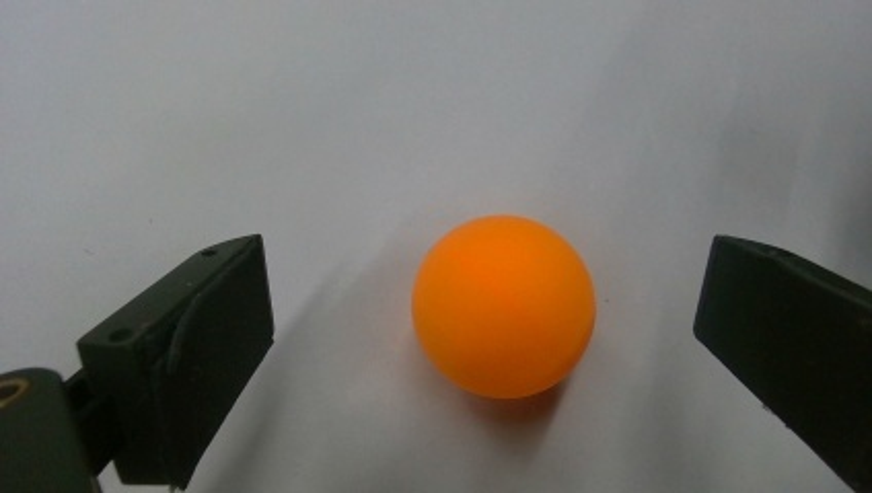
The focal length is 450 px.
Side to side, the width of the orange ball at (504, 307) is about 1.5 inches.
